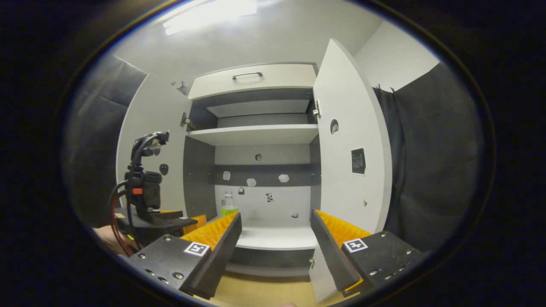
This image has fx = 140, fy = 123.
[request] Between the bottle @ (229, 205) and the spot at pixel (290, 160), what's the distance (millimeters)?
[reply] 355
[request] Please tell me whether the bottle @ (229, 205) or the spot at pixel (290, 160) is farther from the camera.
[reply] spot at pixel (290, 160)
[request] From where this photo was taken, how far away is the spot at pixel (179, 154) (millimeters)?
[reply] 373
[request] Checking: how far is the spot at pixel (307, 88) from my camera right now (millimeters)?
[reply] 405
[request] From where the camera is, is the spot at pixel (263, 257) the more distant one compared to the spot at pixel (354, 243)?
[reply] yes
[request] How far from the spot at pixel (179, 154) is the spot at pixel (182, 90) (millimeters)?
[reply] 879
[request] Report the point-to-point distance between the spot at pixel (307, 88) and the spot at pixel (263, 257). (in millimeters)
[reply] 862
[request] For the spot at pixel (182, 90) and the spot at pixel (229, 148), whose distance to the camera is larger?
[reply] spot at pixel (182, 90)
